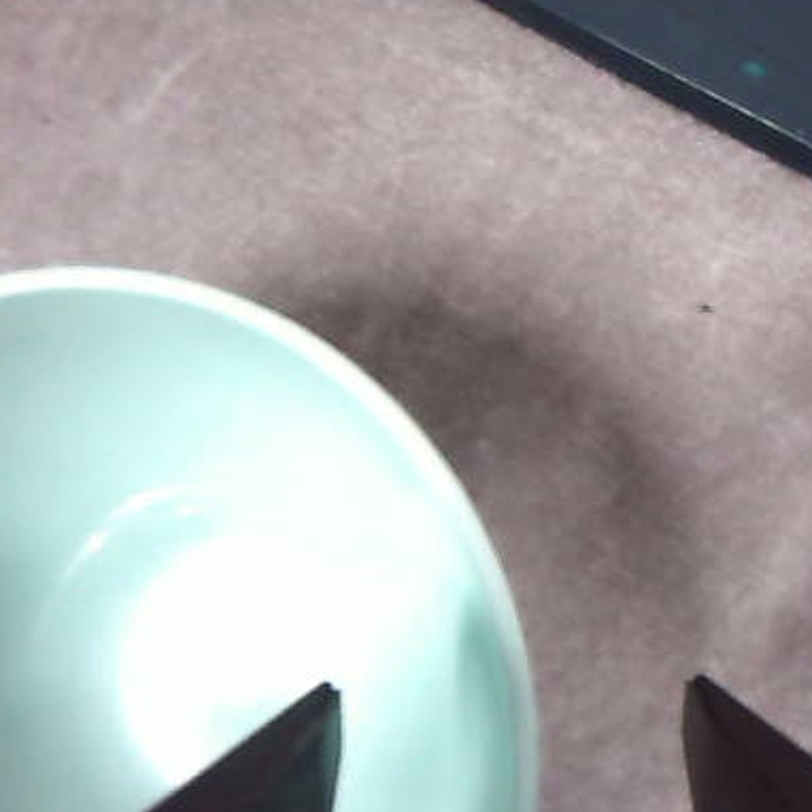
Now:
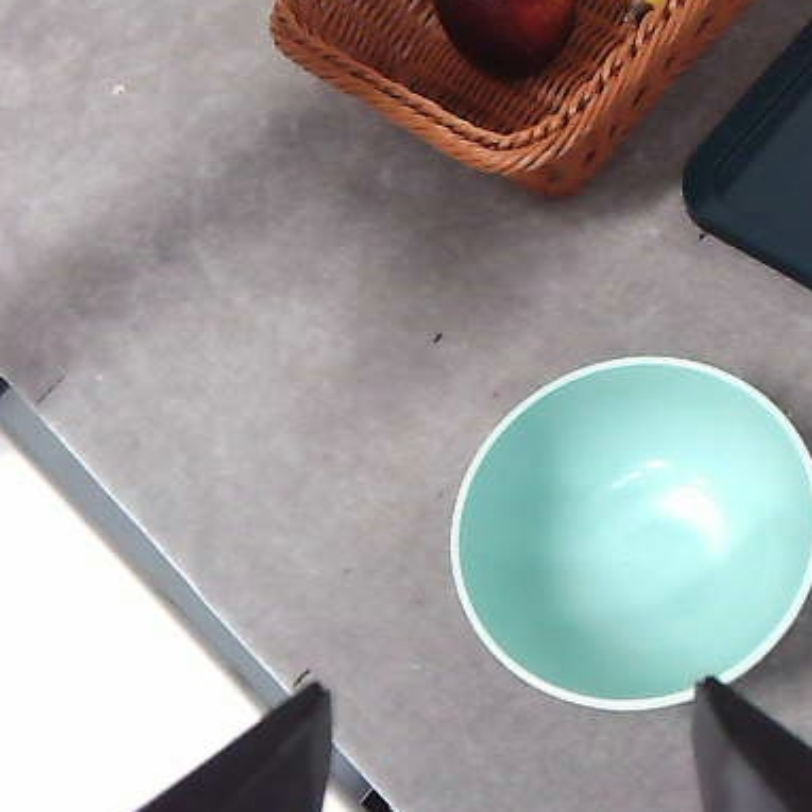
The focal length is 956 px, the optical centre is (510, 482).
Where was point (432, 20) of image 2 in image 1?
out of view
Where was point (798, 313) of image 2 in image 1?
[464, 66]
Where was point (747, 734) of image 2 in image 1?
on the gripper
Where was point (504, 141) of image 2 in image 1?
out of view
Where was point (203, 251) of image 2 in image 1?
out of view
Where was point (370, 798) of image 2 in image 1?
out of view
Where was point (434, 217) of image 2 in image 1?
out of view
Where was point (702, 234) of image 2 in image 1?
out of view
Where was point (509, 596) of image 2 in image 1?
out of view
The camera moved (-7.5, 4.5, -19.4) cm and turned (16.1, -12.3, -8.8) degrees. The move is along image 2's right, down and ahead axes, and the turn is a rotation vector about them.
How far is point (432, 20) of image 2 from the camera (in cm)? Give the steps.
Match in image 1: out of view, so can't triangulate
Estimated depth ≈ 49.5 cm
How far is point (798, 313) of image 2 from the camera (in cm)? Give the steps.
Match in image 1: (464, 66)
Lens distortion: small
With the camera's turn undone = (464, 66) rotated by (-16.1, 12.3, 8.8) degrees = (708, 366)
Disparity in x = 708 - 798 = -90 px
Pixels from centre = 708 - 510 = 198 px
Depth = (focal length · move right - pixels from centre · move ahead) / disparity = (956 · (-7.5) - 198 · (-19.4)) / (-90) = (-7170 - (-3841.2)) / (-90) = -3328.8 / (-90) = 37.0 cm
